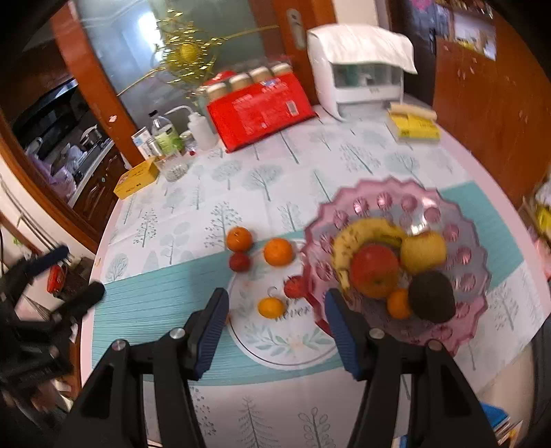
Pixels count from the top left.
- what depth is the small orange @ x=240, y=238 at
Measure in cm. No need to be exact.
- About 34 centimeters from the camera.
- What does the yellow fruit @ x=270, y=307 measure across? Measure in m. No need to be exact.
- I'd put it at 0.04 meters.
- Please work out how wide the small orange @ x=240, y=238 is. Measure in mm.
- roughly 44 millimeters
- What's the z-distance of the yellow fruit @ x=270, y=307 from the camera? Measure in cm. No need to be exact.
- 27 centimeters.
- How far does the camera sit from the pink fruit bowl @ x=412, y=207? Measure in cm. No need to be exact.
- Around 29 centimeters.
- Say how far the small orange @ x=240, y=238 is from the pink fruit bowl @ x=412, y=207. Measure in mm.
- Estimated: 288 millimeters.
